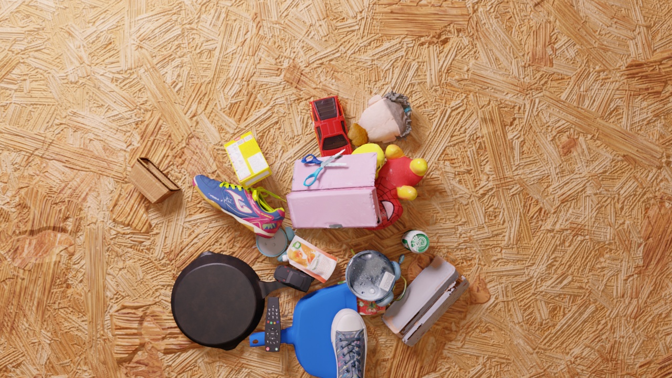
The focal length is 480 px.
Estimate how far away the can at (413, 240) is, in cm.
115.5
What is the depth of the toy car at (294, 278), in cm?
114.5
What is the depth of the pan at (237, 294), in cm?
116.1
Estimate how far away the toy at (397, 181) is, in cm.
115.1
